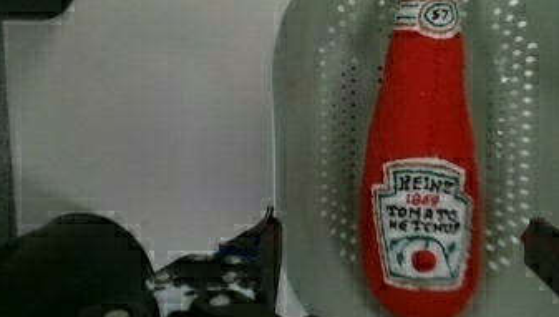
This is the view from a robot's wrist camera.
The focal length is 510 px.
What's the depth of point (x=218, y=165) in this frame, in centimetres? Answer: 33.6
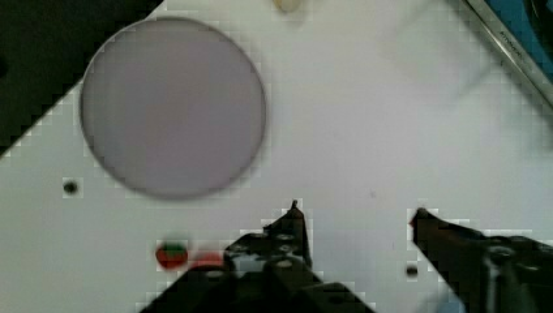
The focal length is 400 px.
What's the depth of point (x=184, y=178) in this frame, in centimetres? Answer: 53.6
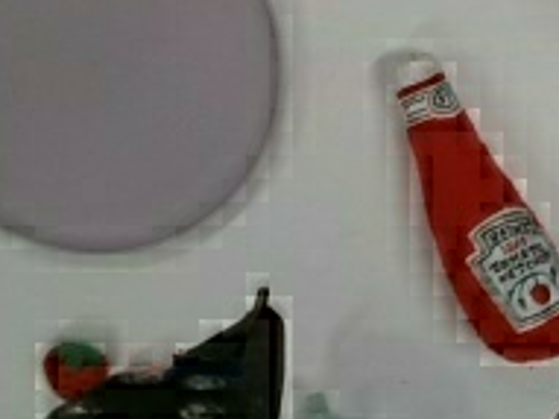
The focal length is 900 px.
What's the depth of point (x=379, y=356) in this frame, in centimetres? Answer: 59.9
